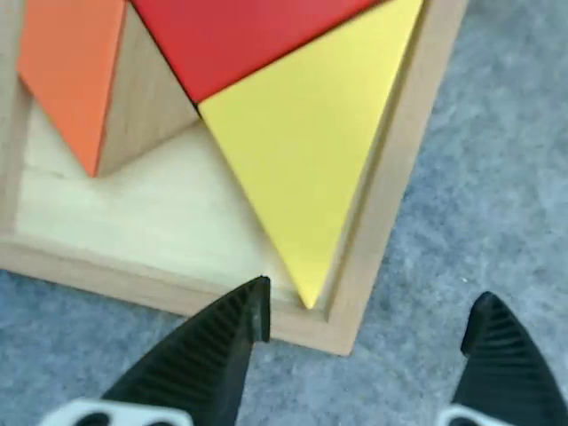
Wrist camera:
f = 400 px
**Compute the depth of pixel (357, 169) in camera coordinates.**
11.5 cm

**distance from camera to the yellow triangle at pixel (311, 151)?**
11.4 cm

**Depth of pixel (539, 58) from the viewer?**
11.7 cm

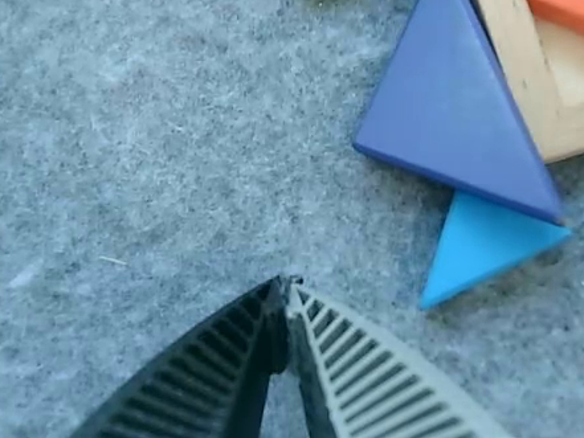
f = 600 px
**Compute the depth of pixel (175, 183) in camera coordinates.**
14.5 cm

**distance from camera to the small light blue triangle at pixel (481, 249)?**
12.0 cm

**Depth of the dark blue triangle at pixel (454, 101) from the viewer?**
11.9 cm

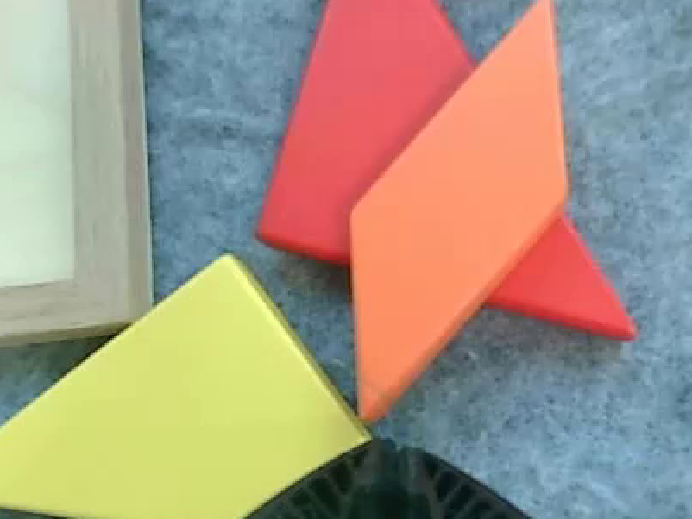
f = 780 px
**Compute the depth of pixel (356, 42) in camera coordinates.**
14.5 cm

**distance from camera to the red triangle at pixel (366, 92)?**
14.2 cm

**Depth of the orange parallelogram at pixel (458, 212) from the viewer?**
12.6 cm

